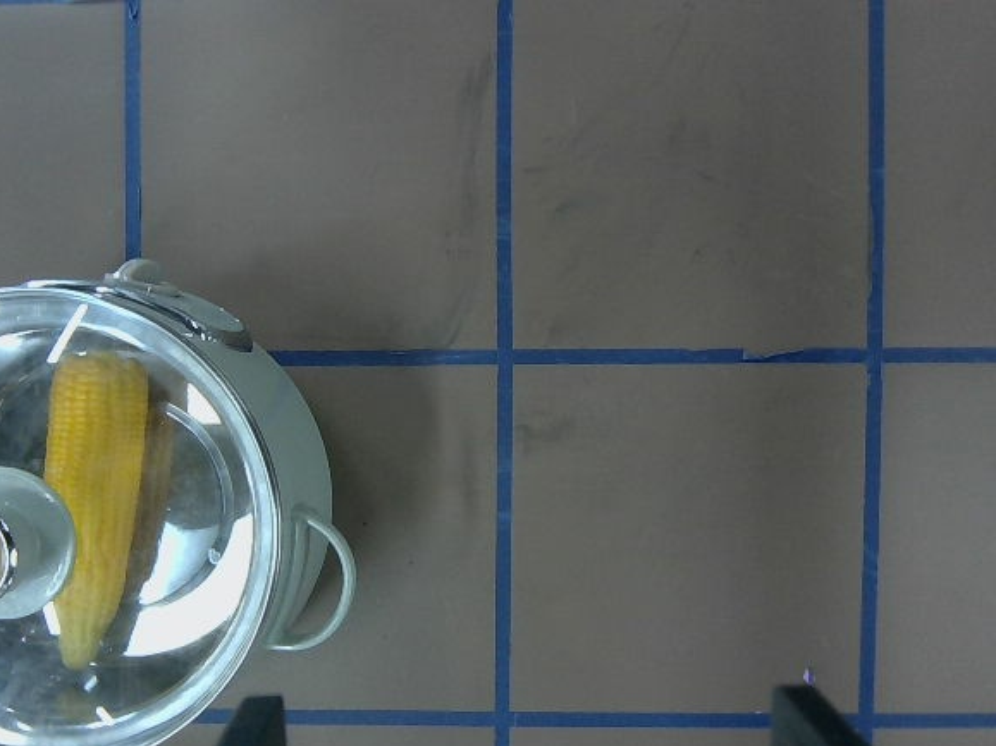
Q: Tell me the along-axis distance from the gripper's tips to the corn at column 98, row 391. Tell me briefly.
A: 27.0cm or so.
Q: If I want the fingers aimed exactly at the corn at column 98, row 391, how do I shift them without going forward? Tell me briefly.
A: Move 20.7cm to the left and 4.5cm up.
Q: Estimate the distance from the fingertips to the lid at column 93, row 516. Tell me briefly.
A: I estimate 33.3cm.
